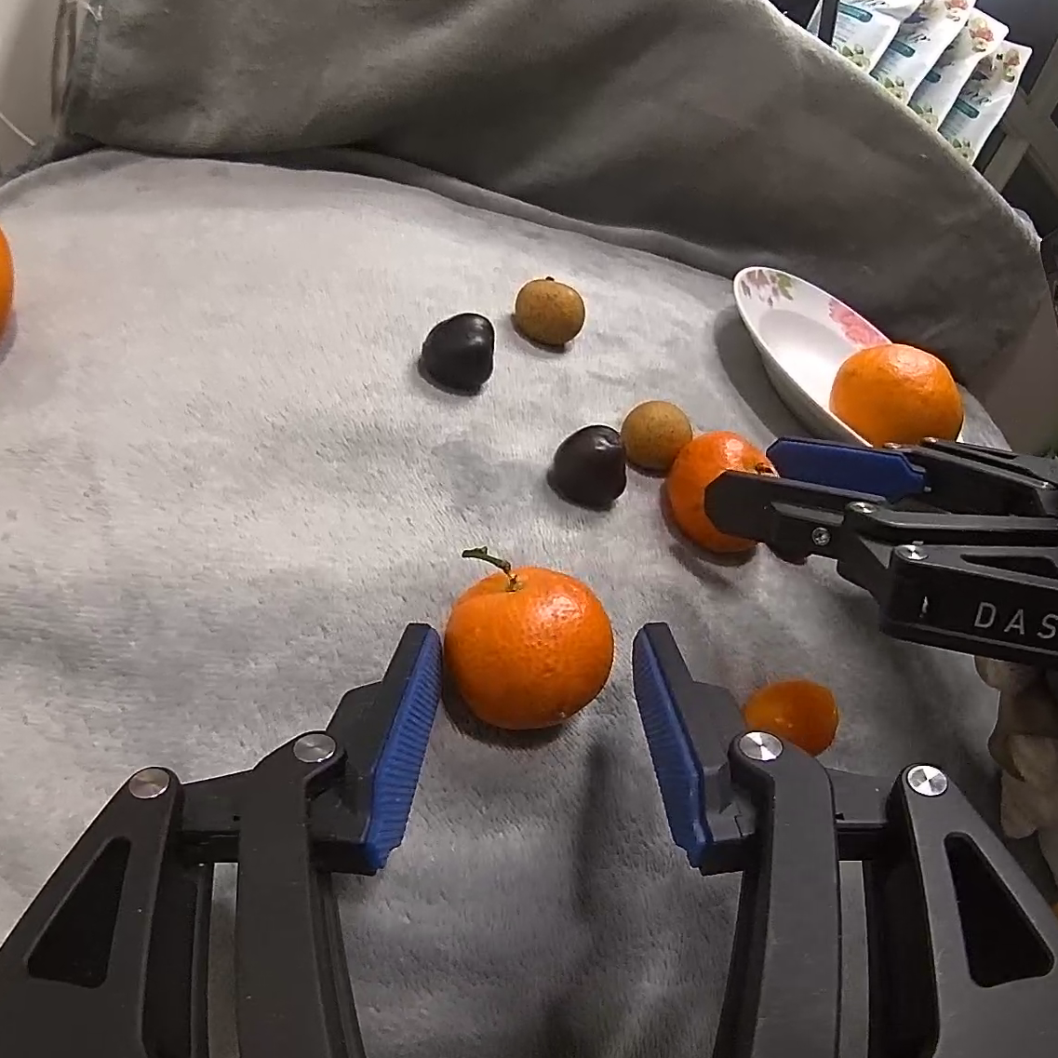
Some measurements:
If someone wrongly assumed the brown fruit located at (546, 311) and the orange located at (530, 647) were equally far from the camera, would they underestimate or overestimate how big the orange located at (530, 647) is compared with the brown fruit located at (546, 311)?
overestimate

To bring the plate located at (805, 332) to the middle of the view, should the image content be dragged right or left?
left

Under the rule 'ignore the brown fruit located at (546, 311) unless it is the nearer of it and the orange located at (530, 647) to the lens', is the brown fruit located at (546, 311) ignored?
yes

